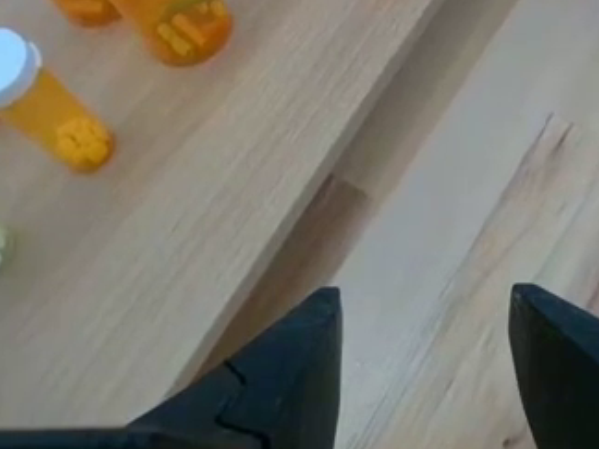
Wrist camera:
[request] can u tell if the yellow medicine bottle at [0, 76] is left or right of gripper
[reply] left
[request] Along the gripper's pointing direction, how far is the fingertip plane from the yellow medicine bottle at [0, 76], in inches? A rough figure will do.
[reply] 4 in
